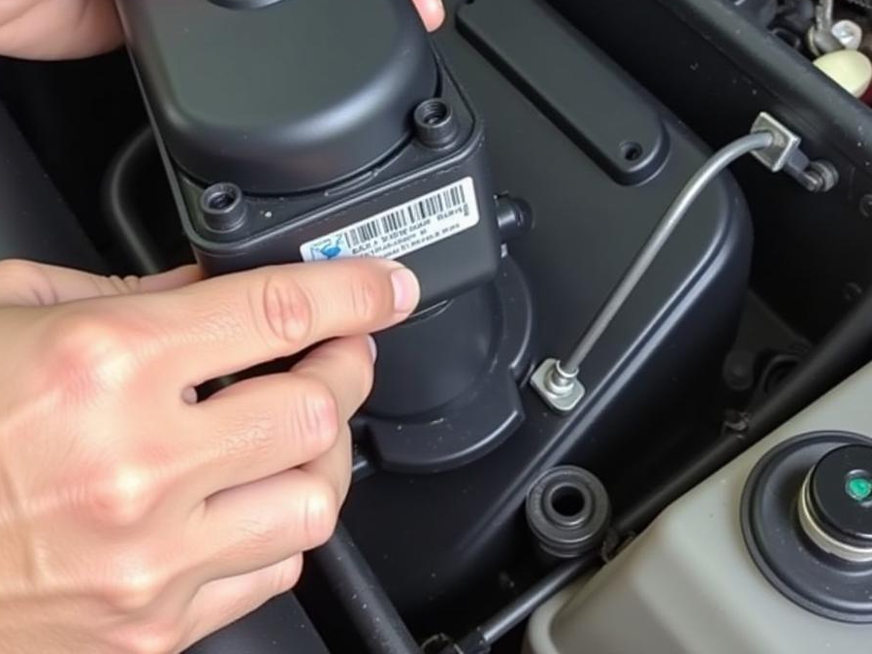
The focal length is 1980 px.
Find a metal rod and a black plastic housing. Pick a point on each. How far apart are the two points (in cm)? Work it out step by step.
Metal rod: at (661, 242), depth ≈ 72.3 cm
Black plastic housing: at (301, 83), depth ≈ 63.5 cm
Difference across the image ≈ 13.9 cm
Depth difference = 72.3 − 63.5 = 8.8 cm
Straight-line distance = √(difference across the image² + depth difference²) = √(13.9² + 8.8²) = 16.5 cm
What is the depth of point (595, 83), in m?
0.801
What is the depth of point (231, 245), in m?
0.632
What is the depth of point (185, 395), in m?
0.621
